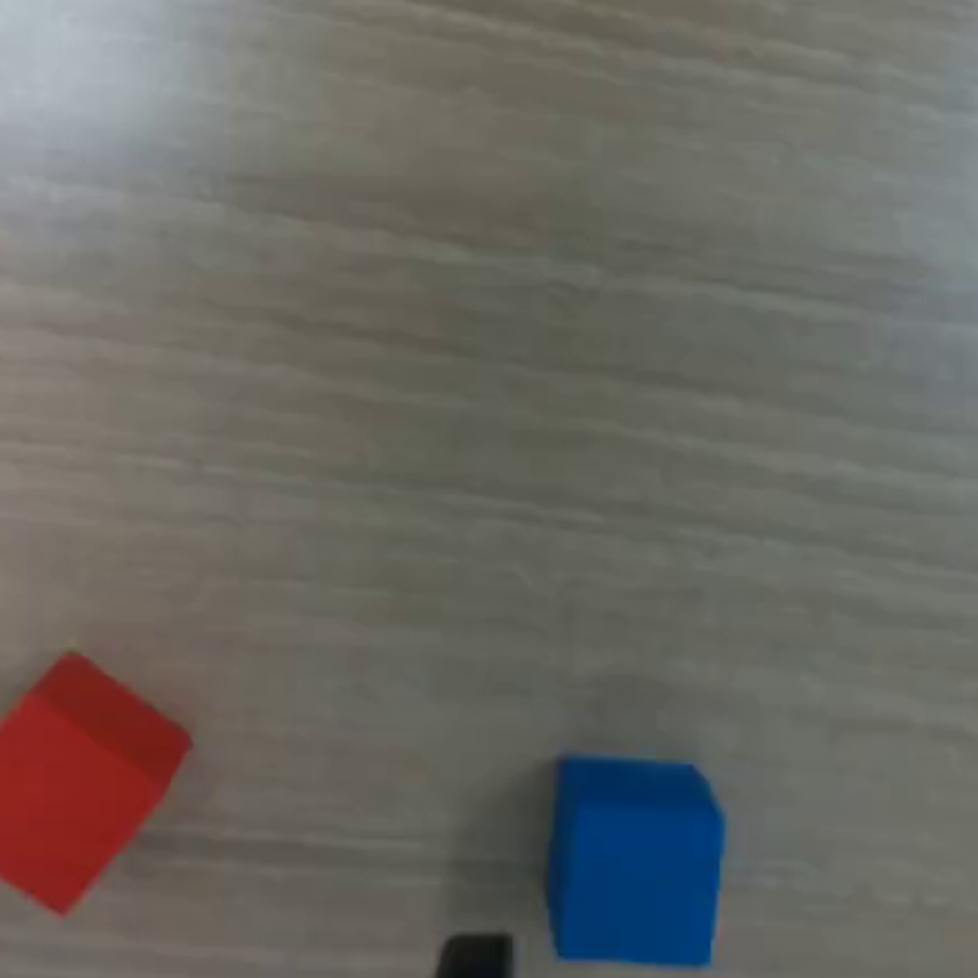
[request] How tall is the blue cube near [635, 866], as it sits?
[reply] roughly 1.0 inches
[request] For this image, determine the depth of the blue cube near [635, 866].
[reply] roughly 8.7 inches
